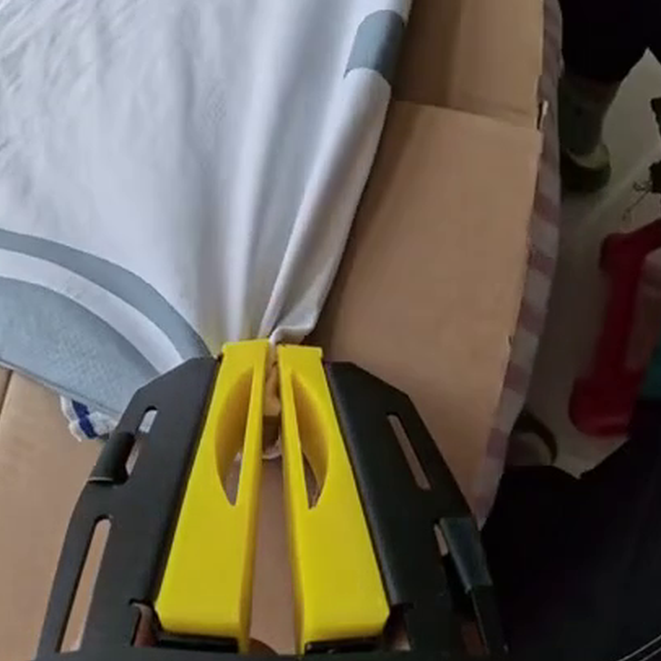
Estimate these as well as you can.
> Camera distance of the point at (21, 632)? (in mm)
186 mm.
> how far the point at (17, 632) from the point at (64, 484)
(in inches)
4.0 in.
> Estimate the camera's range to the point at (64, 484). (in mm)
203 mm.
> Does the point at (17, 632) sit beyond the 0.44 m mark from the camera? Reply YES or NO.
NO.
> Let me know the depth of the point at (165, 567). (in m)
0.065 m.
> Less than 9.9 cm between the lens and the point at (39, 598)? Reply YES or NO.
NO.
